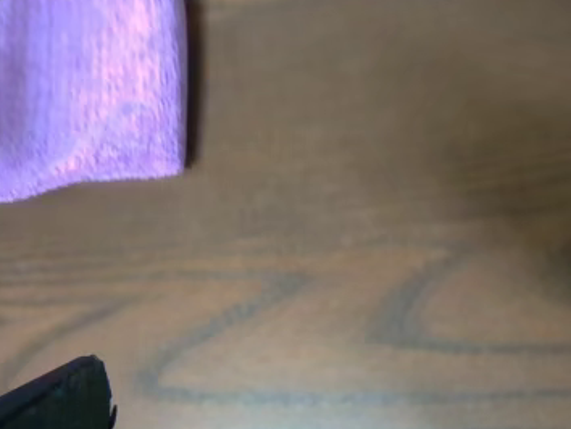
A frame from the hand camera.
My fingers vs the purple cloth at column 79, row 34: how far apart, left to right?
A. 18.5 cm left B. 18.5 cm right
A
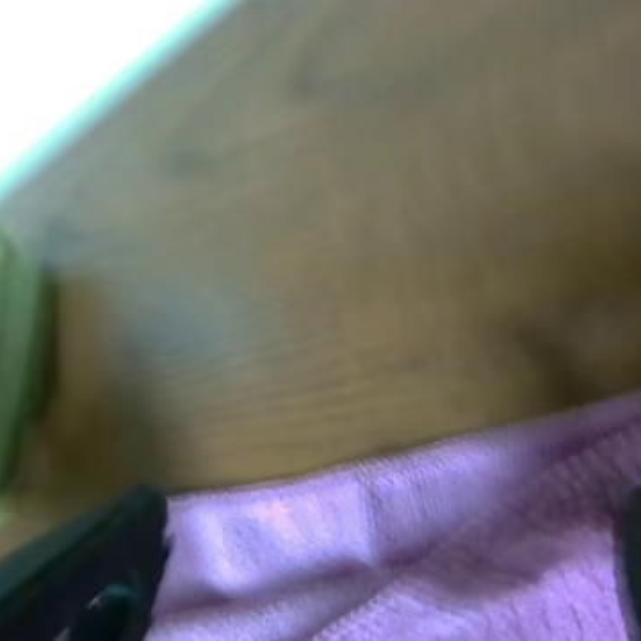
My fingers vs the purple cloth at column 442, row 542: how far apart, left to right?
1.5 cm right
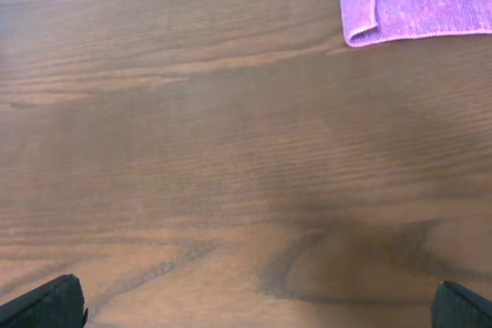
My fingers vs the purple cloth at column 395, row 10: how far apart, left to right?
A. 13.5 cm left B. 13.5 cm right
B
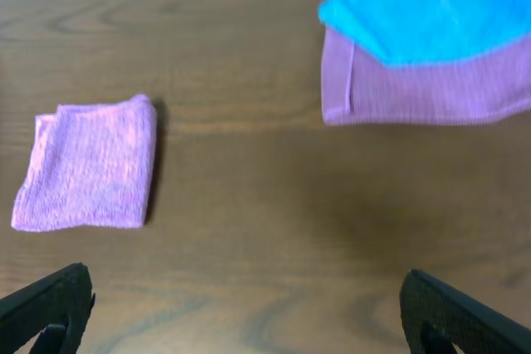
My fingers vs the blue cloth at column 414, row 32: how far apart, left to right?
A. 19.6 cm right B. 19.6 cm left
A
